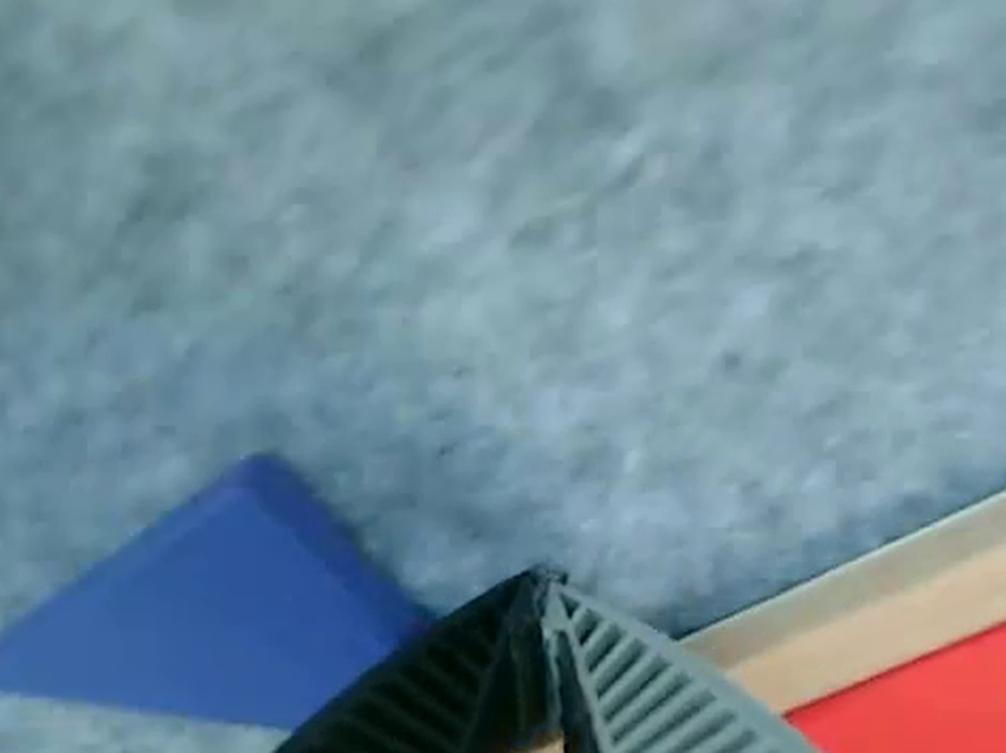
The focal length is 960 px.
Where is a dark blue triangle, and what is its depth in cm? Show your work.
Location: (205, 617)
Endpoints: (128, 546), (253, 723)
Size in pixels = √((253 - 128)² + (723 - 546)²) = 217 px
Real size ≈ 2.8 cm
Depth = focal length · real size / size in pixels = 960 · 2.8 / 217 = 12.4 cm
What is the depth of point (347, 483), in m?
0.11
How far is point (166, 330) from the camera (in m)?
0.10
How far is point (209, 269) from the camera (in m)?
0.10
